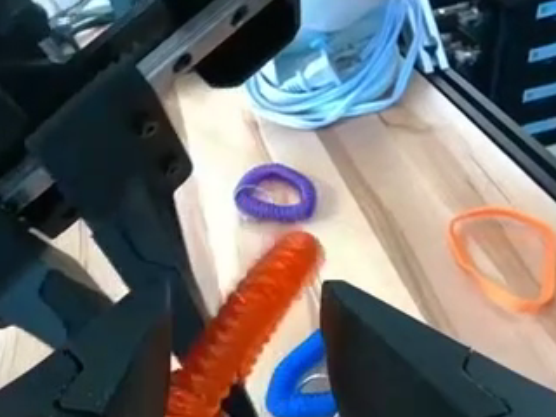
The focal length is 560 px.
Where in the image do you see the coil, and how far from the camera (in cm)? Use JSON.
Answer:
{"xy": [244, 341], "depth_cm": 11.4}

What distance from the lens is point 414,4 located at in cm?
42.6

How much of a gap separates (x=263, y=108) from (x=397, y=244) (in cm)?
15.7

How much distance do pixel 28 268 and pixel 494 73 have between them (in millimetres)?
548

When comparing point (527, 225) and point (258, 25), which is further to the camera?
point (527, 225)

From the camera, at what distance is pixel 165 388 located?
94mm

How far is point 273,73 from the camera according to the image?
0.407 meters

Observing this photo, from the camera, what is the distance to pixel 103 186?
0.396ft

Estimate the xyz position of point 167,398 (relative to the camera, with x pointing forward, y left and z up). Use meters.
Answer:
(0.099, 0.020, -0.034)

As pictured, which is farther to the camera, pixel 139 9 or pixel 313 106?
pixel 313 106

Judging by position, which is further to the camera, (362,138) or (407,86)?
(407,86)

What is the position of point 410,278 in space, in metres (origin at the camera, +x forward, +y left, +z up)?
(0.289, -0.064, -0.035)

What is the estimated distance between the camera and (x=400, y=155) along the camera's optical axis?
370mm

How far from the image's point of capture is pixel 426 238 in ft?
1.011

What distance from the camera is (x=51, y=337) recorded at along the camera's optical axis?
4.58 inches

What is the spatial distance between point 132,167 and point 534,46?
0.538 metres

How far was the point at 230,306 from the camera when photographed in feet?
0.385
